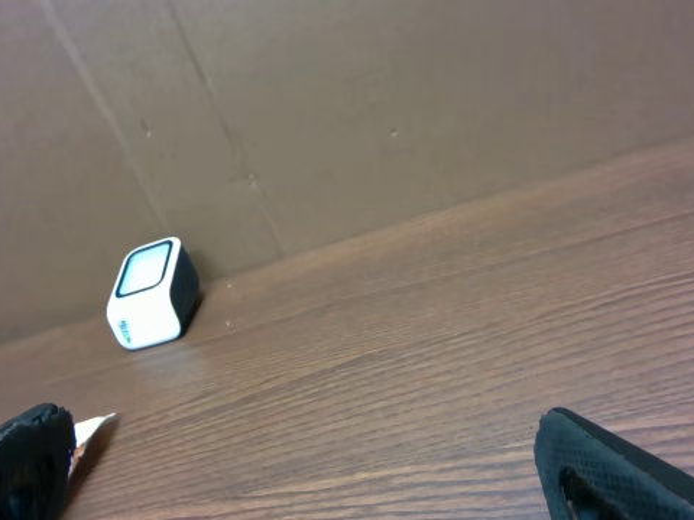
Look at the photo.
Question: depth from camera for the point at x=655, y=58
Round it.
Answer: Estimated at 53 cm.

Question: Need the farther of the point at x=652, y=335 and the point at x=168, y=367 from the camera.
Answer: The more distant is the point at x=168, y=367.

Question: Compute the norm of the vector from the point at x=60, y=120 to the point at x=652, y=335. Round it.
Answer: That's roughly 68 cm.

Question: Judging from the image, how far is the point at x=96, y=304 from the point at x=655, y=58? Round it.
Answer: They're about 82 cm apart.

Question: Which object, the point at x=32, y=142 or the point at x=96, y=304, has more distance to the camera?
Answer: The farther one is the point at x=96, y=304.

Question: From where this photo was taken, how far away is the point at x=60, y=120? Round it.
Answer: Maybe 58 cm.

Question: How much distance lies between the point at x=32, y=142 and the point at x=64, y=260, point to point? Round it.
Answer: They're about 19 cm apart.

Question: What is the distance between the camera and the point at x=64, y=260? Round it.
Answer: I'd estimate 69 cm.

